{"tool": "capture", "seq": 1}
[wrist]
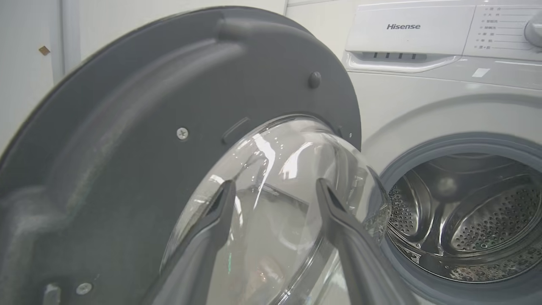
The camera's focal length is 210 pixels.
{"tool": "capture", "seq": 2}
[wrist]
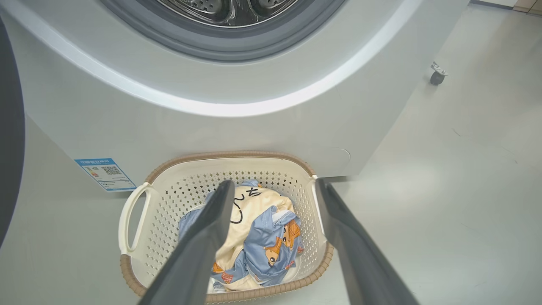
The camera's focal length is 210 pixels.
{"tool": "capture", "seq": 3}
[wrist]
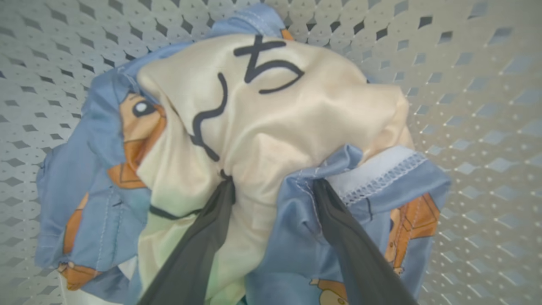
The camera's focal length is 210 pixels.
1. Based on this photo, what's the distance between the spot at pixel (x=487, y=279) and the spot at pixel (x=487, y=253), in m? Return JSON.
{"result_m": 0.02}
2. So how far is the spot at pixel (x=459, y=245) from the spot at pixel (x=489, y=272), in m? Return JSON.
{"result_m": 0.03}
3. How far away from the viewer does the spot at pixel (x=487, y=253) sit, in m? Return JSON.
{"result_m": 0.14}
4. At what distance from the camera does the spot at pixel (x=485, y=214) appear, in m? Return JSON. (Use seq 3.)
{"result_m": 0.14}
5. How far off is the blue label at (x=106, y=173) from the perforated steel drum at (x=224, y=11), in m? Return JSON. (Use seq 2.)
{"result_m": 0.36}
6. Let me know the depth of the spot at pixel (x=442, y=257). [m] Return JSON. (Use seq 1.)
{"result_m": 0.39}
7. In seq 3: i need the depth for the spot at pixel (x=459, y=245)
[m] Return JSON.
{"result_m": 0.15}
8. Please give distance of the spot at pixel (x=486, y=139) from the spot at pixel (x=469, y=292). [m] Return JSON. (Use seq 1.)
{"result_m": 0.27}
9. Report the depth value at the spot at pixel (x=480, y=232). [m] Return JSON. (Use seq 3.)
{"result_m": 0.14}
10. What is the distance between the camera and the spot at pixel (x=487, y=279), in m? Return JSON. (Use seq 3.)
{"result_m": 0.14}
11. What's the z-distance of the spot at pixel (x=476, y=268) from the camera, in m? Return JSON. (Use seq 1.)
{"result_m": 0.36}
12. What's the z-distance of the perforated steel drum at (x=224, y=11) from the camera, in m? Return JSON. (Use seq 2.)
{"result_m": 0.26}
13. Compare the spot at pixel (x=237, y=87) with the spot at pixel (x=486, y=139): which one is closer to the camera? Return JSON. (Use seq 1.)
{"result": "spot at pixel (x=237, y=87)"}
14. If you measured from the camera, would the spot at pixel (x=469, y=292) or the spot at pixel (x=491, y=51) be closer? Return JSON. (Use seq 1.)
{"result": "spot at pixel (x=491, y=51)"}
